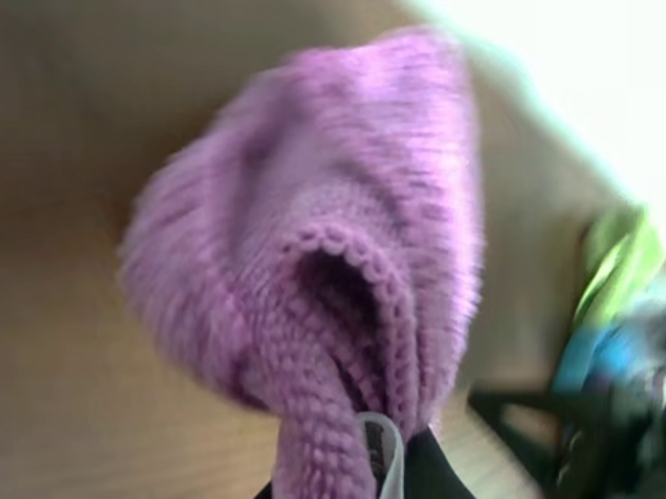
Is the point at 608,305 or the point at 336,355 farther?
the point at 608,305

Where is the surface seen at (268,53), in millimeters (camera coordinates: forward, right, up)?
(171, -24, 74)

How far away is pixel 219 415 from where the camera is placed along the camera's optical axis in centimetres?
16.2

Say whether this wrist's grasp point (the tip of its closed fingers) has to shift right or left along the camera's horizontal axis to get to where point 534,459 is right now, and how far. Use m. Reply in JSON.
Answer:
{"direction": "right", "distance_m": 0.106}

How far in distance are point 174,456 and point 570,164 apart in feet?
1.433

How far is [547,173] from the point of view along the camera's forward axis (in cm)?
39.2

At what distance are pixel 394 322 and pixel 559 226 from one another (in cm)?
39.6

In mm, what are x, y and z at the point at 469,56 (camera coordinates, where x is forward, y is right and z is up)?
(281, 87, 124)

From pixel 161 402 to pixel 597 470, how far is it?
0.681 feet

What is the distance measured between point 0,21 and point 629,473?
299 millimetres

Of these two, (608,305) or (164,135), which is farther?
(608,305)

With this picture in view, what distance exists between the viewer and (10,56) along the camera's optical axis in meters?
0.116

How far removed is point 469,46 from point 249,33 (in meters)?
0.173

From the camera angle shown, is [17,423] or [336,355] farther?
[17,423]

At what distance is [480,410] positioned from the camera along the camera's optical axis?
0.260 metres

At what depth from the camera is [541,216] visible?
384 mm

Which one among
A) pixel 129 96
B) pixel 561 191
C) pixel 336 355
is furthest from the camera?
pixel 561 191

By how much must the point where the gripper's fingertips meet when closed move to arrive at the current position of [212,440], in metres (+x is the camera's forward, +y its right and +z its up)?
(0.066, -0.047, -0.033)

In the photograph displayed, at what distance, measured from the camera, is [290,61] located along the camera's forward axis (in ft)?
0.586

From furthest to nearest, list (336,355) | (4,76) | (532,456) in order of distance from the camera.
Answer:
(532,456), (4,76), (336,355)

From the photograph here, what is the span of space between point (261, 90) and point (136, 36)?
1.59 inches

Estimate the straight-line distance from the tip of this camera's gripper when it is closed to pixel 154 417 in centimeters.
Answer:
8.2

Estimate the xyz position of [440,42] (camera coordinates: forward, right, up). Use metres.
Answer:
(0.256, 0.062, 0.120)

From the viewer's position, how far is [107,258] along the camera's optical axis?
0.440ft

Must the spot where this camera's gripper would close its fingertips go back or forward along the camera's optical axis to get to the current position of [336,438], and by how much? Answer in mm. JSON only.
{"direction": "back", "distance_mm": 26}

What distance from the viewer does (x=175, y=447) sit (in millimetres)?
151

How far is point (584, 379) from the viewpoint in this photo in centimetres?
41.9
